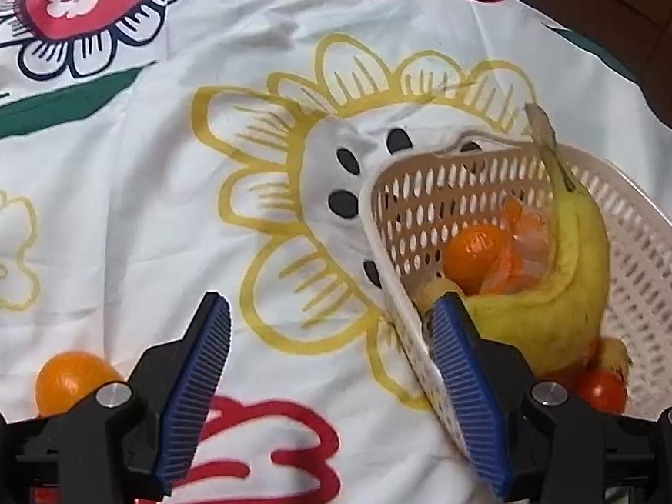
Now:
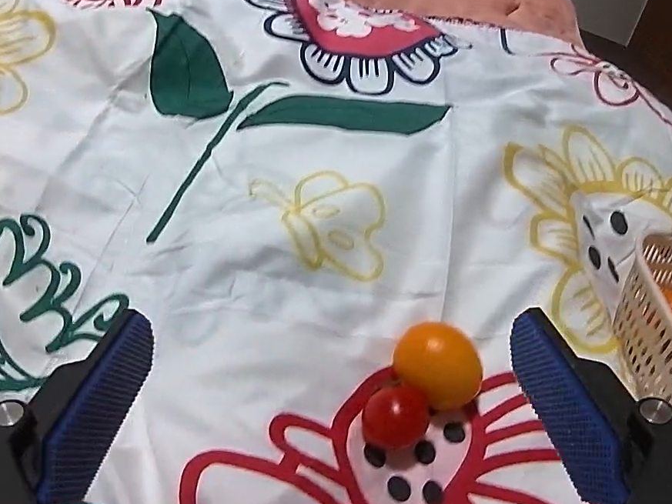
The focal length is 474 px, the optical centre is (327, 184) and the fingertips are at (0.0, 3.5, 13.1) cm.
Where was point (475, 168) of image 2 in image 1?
[149, 135]
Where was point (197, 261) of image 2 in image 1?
out of view
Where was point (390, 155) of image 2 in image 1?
[59, 149]
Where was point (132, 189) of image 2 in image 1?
out of view
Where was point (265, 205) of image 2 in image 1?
out of view
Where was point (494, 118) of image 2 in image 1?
[194, 61]
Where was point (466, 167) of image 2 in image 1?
[137, 137]
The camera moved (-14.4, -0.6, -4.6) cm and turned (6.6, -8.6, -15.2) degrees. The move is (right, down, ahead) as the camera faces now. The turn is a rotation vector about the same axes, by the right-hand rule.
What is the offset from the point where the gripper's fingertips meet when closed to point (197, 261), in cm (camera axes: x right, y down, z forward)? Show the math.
Match in image 1: out of view, so can't triangulate
Estimated depth ≈ 22.6 cm
Right of the camera ≈ -6.4 cm
Down from the camera ≈ 3.8 cm
Offset = (right, down, depth) - fingertips = (-6.4, 3.8, 22.6) - (0.0, 3.5, 13.1) = (-6.4, 0.3, 9.5) cm
Between the fingers? no
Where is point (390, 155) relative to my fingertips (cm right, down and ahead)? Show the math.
Match in image 1: (59, 149)
Lens distortion: too large to triangulate
Estimated depth ≈ 29.7 cm
Right of the camera = (x - centre x) × depth / focal length = (390 - 327) × 29.7 / 474 = 3.9 cm
Down from the camera = (y - centre y) × depth / focal length = (155 - 184) × 29.7 / 474 = -1.8 cm
Offset = (right, down, depth) - fingertips = (3.9, -1.8, 29.7) - (0.0, 3.5, 13.1) = (3.9, -5.3, 16.6) cm
Between the fingers? no
